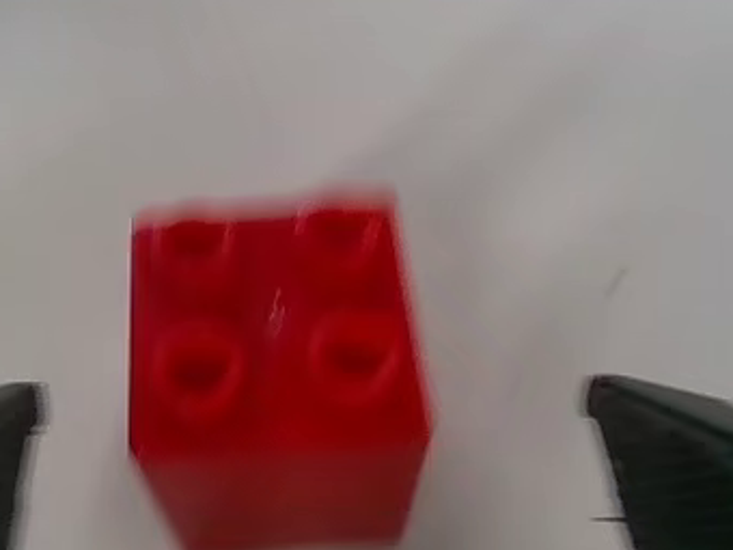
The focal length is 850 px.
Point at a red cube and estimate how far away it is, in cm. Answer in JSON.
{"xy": [281, 374], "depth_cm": 9.9}
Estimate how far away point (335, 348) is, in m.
0.10
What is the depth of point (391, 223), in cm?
10.8
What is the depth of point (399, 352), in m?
0.10
